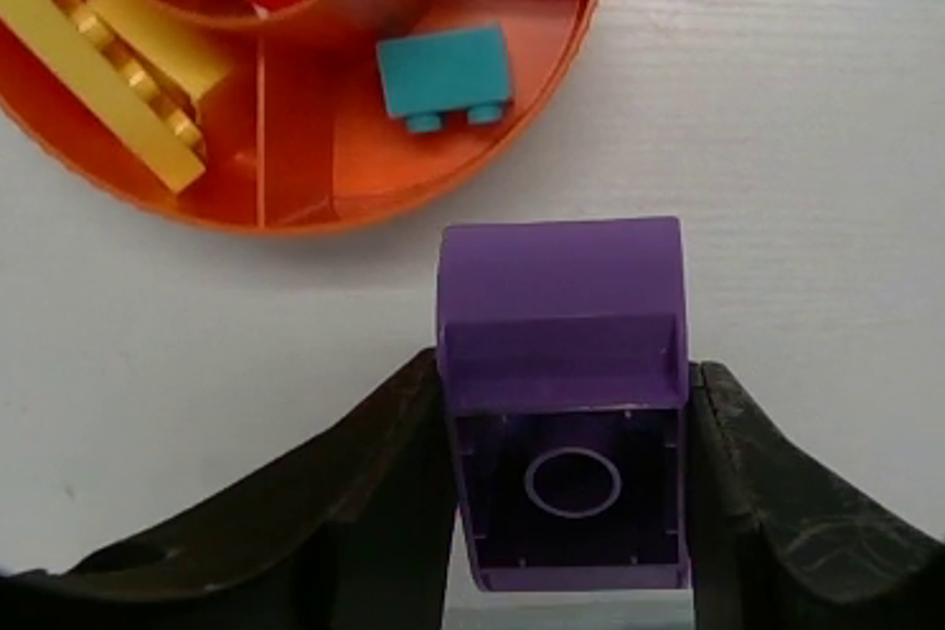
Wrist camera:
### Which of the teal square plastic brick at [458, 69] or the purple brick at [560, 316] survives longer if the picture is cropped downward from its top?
the purple brick

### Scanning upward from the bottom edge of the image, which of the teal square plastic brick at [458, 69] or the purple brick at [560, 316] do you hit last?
the teal square plastic brick

